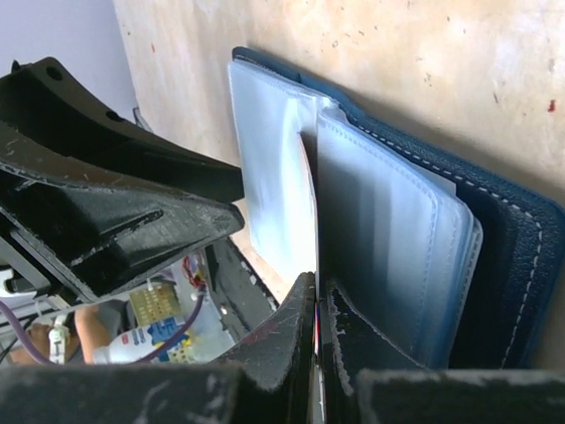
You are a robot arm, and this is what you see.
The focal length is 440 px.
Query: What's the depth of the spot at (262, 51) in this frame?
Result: The depth is 18.0 cm.
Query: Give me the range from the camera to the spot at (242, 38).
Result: Looks like 19.7 cm.
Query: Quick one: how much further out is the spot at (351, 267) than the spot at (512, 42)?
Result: Roughly 5.7 cm.
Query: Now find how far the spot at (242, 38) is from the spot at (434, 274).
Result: The distance is about 14.7 cm.
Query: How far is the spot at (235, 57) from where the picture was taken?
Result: It's 20.1 cm away.
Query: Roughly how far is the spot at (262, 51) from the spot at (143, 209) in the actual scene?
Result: Roughly 8.7 cm.
